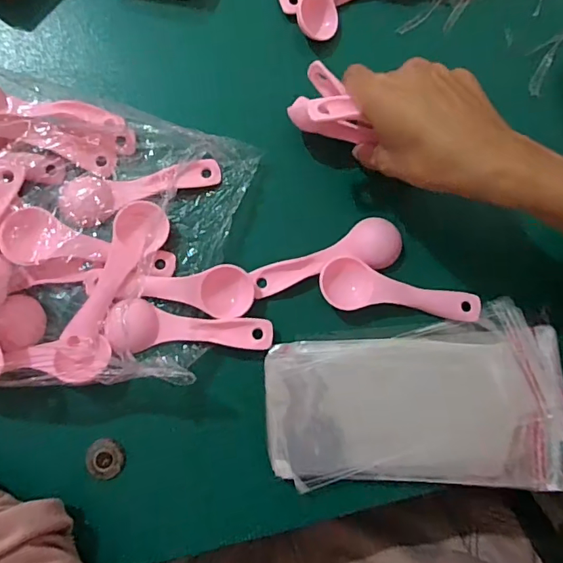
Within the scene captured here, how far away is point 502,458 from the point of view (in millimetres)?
336

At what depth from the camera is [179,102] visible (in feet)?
1.127

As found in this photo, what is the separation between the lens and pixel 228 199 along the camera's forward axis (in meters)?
0.344

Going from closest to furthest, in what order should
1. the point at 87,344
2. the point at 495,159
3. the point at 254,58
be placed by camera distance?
the point at 495,159
the point at 87,344
the point at 254,58

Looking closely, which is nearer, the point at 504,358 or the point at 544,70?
the point at 504,358

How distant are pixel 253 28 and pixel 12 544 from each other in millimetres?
373

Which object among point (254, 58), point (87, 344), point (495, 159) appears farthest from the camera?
point (254, 58)

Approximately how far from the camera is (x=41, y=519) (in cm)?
29.0

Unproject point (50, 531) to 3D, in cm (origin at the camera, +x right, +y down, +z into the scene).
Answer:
(-13.6, 14.3, 29.3)

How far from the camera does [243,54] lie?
0.356 m

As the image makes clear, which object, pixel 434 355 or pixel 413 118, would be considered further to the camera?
pixel 434 355

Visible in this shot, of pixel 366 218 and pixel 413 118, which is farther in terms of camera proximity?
pixel 366 218

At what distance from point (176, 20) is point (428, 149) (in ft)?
0.743

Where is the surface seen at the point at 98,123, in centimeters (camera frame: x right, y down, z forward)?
(-12.9, -11.3, 32.1)

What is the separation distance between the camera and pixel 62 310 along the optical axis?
0.334m

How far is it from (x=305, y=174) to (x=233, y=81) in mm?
93

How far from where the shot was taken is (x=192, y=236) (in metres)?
0.341

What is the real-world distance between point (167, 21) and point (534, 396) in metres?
0.375

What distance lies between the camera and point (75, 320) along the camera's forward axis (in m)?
0.322

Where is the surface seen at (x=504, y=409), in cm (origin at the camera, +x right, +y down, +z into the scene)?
(14.7, 8.2, 33.8)

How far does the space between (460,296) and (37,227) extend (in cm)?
29.8

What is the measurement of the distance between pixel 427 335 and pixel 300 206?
0.127 metres

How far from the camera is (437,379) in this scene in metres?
0.342
